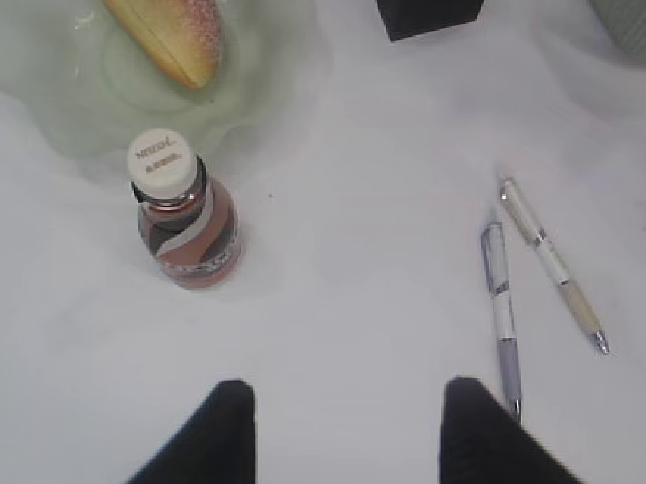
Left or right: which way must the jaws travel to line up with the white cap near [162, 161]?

left

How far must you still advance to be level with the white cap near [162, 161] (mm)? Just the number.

233

